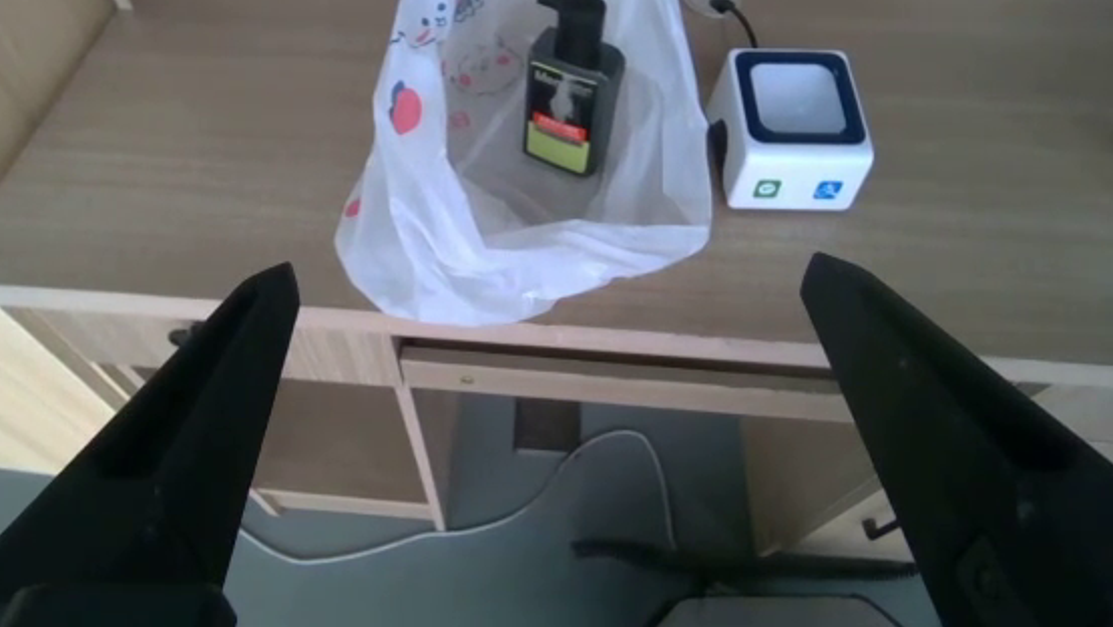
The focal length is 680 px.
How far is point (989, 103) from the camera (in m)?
0.585
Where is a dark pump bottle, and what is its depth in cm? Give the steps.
Pixel: (577, 65)
Edges: (526, 74), (618, 89)
Size in the image = √((618 - 526)² + (89 - 74)²) = 93 px
Actual size ≈ 6.5 cm
Distance from the camera = focal length × actual size / size in the image = 680 × 6.5 / 93 = 47.5 cm
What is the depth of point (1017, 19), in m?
0.653
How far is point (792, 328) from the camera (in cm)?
45.6
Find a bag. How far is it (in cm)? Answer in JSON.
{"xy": [483, 236], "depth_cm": 36.3}
